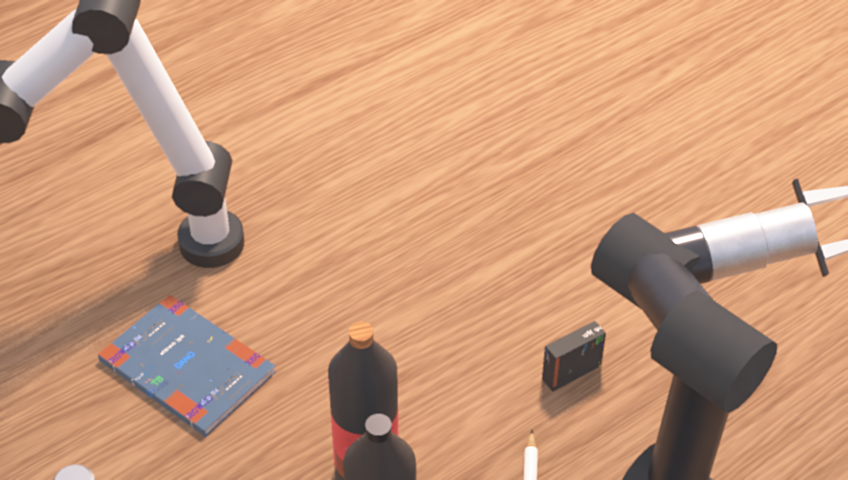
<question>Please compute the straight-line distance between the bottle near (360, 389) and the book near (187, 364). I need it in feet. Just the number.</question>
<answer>1.3</answer>
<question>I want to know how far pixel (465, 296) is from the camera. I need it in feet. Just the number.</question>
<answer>7.6</answer>
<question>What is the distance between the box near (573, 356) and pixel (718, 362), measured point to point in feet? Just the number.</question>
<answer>1.7</answer>
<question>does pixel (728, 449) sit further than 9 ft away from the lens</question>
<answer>no</answer>
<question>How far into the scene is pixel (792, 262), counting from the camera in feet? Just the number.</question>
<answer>7.8</answer>
